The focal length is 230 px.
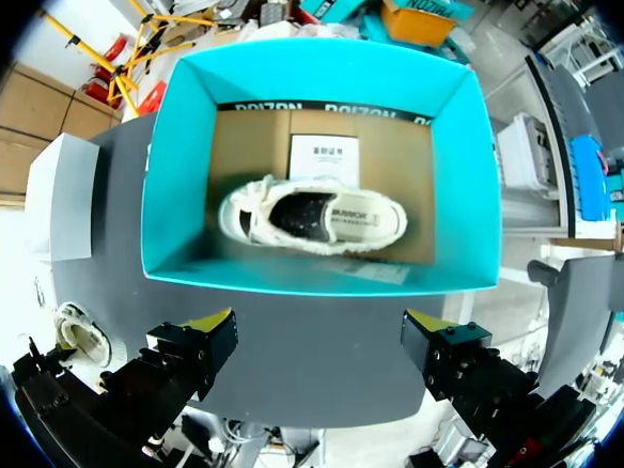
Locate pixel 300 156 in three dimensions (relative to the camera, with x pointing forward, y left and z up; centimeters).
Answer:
(34.7, 1.9, 12.4)

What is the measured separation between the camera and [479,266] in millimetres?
221

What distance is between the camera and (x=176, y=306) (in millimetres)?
358

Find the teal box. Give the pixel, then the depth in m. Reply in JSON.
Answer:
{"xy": [170, 196], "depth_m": 0.246}

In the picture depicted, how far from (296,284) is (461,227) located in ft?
0.776

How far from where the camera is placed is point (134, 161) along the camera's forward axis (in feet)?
1.183

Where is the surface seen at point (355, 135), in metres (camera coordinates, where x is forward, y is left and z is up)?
(0.342, -0.070, 0.163)

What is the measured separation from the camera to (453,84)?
0.224 metres

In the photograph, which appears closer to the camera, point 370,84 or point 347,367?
point 370,84

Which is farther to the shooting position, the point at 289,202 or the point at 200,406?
the point at 200,406

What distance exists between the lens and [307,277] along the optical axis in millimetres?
236

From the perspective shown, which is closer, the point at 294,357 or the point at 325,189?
the point at 325,189

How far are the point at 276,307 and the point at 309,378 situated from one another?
15.4 centimetres

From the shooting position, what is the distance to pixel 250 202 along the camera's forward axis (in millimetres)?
268

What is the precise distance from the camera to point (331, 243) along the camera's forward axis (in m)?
0.256

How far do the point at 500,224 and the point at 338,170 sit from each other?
249 millimetres

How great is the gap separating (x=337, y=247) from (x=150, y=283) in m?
0.380

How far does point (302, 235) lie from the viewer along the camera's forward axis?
26.6 centimetres
